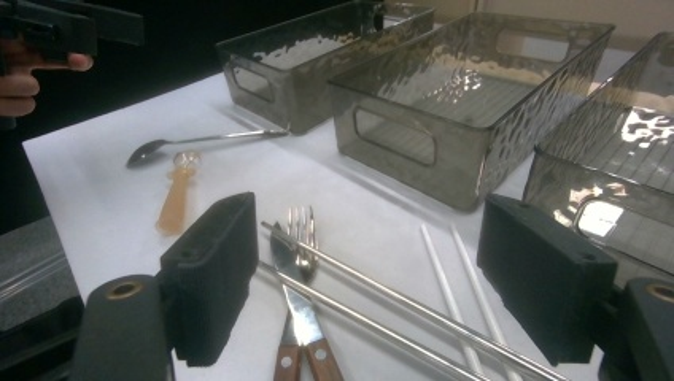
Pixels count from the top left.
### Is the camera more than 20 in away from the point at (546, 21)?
No.

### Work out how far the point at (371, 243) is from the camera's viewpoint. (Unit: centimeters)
About 25.7 cm.

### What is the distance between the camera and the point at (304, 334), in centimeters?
The depth is 19.8 cm.

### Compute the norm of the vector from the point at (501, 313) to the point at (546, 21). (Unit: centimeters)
34.5 cm

